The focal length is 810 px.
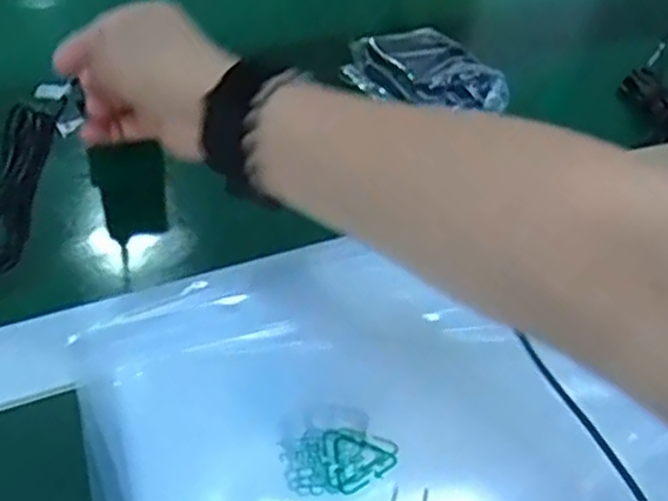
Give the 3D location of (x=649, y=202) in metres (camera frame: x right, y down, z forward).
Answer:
(0.111, -0.017, 0.280)

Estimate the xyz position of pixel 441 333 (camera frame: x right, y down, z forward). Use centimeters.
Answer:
(5.5, 4.2, 40.8)

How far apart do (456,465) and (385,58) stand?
0.343m

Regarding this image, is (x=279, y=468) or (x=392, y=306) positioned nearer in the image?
(x=279, y=468)

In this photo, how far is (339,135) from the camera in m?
0.339

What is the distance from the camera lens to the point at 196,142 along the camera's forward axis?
0.386m

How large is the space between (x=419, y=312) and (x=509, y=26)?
1.100m

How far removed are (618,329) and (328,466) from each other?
0.490 ft

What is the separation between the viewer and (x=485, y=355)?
395 millimetres

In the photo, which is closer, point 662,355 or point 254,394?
point 662,355

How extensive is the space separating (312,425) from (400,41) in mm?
356

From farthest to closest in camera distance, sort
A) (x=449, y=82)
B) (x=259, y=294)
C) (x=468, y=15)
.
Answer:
(x=468, y=15), (x=449, y=82), (x=259, y=294)

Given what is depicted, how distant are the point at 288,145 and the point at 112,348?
14.3 centimetres

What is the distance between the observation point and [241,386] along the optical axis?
39.5 cm

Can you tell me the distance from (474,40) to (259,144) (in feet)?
3.802

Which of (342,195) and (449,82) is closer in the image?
(342,195)

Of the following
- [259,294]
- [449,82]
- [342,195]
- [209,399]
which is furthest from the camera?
[449,82]

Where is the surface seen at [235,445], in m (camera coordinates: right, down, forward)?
(-0.045, 0.090, 0.373)

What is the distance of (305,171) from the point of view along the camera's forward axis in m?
0.359

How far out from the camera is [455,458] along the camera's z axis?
0.373 meters

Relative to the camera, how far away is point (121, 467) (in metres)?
0.365

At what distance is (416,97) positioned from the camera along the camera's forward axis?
1.923ft

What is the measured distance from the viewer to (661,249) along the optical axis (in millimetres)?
272
